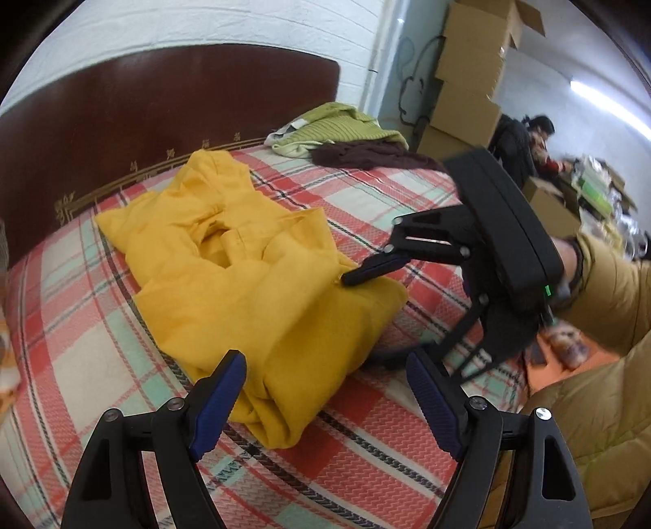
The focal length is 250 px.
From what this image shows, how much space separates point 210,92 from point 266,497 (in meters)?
0.543

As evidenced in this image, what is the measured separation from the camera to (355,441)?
140 mm

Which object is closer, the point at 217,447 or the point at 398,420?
the point at 217,447

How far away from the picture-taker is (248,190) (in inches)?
12.24

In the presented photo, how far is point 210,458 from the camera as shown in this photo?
0.375ft

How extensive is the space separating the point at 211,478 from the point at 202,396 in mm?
87

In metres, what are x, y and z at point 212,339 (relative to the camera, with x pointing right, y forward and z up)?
(-0.070, 0.140, -0.034)

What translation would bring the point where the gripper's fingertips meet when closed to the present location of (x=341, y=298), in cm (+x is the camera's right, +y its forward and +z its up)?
(1.1, 4.9, 2.5)

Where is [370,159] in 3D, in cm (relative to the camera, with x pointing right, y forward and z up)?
(9.1, 46.6, 25.9)

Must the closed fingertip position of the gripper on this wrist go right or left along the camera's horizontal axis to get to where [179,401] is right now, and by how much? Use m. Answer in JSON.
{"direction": "left", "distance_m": 0.051}

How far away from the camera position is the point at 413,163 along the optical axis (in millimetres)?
553

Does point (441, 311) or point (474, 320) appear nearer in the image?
point (474, 320)

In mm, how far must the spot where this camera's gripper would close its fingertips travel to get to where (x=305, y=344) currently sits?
27

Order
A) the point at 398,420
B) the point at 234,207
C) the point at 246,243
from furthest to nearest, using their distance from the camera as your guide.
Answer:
the point at 234,207
the point at 246,243
the point at 398,420

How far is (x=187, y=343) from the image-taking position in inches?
5.44

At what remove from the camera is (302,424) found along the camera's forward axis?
12.8 cm

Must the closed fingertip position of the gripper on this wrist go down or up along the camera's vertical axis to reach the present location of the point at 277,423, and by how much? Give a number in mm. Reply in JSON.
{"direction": "down", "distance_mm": 44}

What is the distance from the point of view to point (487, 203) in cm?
10.8

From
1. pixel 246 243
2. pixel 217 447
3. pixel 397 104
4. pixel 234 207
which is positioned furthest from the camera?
pixel 397 104

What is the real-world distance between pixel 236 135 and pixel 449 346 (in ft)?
1.693

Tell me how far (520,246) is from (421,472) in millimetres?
154

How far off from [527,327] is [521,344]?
1.2cm

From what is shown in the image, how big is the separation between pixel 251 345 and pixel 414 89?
1.242 m

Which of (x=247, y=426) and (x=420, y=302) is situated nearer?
(x=247, y=426)

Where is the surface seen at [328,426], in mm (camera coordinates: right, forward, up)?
(2, 146, -92)

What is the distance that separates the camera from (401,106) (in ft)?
2.838

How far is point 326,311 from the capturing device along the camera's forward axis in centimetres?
17.1
